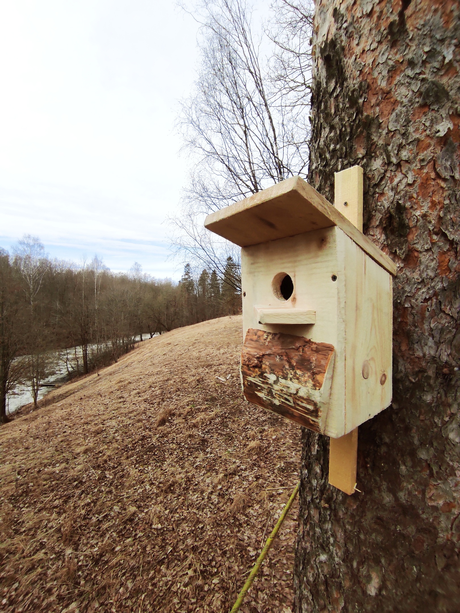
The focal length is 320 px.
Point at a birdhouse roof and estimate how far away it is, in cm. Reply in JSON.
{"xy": [287, 219], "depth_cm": 38.4}
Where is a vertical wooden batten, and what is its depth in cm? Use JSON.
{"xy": [346, 443], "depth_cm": 46.0}
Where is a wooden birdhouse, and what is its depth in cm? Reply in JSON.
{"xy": [311, 304], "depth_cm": 40.6}
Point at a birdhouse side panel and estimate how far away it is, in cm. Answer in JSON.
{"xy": [365, 336], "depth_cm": 41.5}
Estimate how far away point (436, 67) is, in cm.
43.2
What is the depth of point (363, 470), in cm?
48.0
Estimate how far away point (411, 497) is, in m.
0.434
